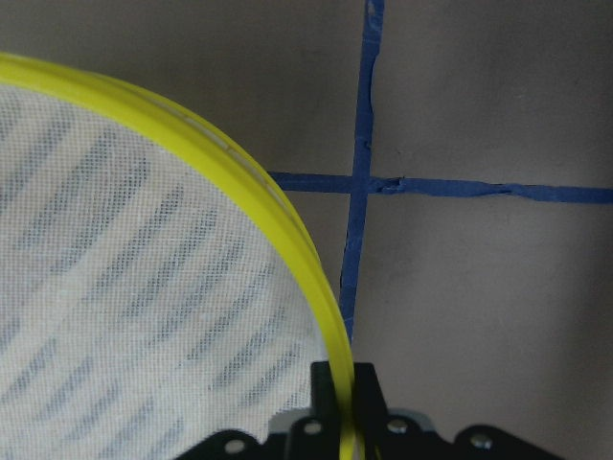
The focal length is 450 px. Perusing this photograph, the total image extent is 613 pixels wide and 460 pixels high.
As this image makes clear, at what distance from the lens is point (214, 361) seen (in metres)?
0.17

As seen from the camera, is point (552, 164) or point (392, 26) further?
point (552, 164)

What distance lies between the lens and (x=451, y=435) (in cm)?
30.7

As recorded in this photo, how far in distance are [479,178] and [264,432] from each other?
18.2 cm

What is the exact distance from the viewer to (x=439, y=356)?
289 millimetres

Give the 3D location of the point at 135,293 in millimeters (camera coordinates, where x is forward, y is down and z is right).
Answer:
(165, 23, -64)

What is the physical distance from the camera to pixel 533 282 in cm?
28.3

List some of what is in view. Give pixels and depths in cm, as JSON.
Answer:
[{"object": "steamer", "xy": [278, 230], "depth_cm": 12.1}]

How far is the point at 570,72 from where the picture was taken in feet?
0.82

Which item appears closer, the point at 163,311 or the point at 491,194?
the point at 163,311

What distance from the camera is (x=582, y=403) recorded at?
31.5cm

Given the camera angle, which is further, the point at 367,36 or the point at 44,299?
the point at 367,36

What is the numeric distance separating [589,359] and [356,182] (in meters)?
0.21

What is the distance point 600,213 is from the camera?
0.909 ft

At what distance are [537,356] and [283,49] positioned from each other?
255mm

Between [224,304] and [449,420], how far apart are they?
0.21 metres

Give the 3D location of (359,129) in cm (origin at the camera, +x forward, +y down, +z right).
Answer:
(24.3, -5.6, 2.8)

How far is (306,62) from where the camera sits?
0.23 metres
